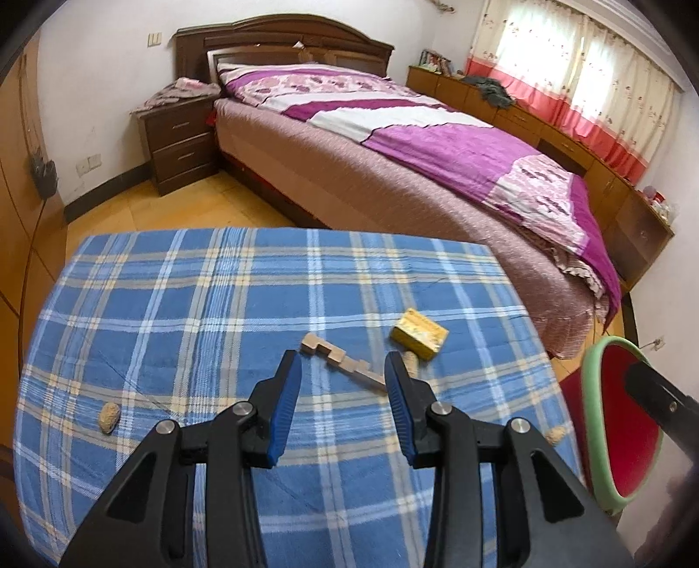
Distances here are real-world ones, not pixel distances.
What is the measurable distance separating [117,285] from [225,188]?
1311 millimetres

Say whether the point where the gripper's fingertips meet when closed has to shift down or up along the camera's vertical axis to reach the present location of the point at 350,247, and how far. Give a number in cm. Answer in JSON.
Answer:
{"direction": "up", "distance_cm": 7.9}

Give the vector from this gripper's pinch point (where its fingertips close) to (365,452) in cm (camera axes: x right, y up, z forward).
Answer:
(1.3, -7.6, 2.7)

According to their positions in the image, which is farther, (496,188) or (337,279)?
(496,188)

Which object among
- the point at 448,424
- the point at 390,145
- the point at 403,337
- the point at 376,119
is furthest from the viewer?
the point at 376,119

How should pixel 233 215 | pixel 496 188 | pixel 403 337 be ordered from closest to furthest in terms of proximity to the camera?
pixel 403 337 < pixel 496 188 < pixel 233 215

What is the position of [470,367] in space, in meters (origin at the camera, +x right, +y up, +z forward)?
(0.110, -0.070, 0.213)

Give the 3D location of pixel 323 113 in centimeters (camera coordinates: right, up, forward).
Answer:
(-8.9, 69.1, 89.2)

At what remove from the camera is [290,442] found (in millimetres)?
153

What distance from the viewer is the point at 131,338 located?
0.17m

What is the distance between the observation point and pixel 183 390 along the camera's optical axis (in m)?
0.16

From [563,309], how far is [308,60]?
7.102 ft

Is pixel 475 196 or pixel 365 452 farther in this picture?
pixel 475 196

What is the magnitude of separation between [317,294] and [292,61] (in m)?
2.03

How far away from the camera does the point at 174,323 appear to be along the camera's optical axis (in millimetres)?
190

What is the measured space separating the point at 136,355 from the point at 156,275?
8.6 centimetres

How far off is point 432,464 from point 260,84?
166.9cm

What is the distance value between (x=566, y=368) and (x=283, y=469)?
128.4 centimetres

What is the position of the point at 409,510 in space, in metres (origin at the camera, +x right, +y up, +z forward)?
(0.042, -0.148, 0.131)

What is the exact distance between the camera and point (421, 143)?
72.4 centimetres

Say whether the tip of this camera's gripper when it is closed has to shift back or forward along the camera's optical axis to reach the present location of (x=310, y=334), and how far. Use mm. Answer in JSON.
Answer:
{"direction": "forward", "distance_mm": 69}

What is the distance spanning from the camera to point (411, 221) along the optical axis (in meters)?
0.70

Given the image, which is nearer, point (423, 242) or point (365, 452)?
point (365, 452)

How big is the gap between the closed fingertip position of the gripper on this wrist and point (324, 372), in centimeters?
6.9

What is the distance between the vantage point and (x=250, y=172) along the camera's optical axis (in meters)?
1.19

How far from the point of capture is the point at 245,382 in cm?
17.5

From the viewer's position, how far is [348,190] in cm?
80.2
